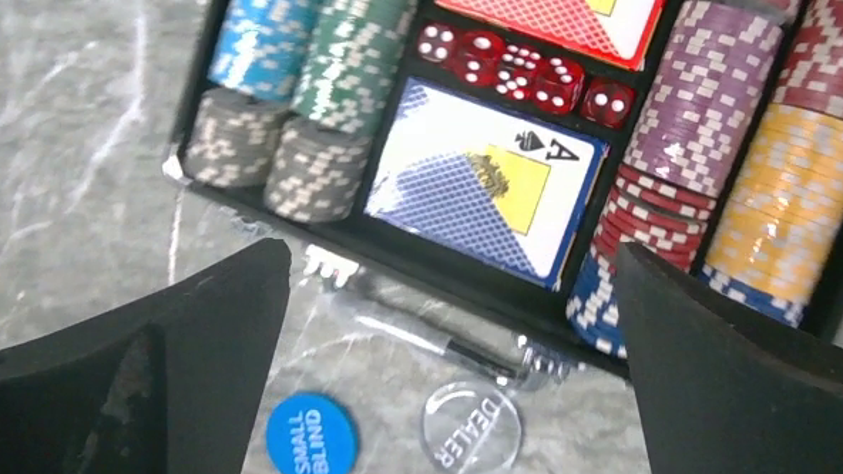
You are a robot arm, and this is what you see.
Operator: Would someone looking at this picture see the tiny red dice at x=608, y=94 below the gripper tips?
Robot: No
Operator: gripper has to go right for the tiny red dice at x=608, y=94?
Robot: Yes
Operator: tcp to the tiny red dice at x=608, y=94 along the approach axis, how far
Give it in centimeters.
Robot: 11
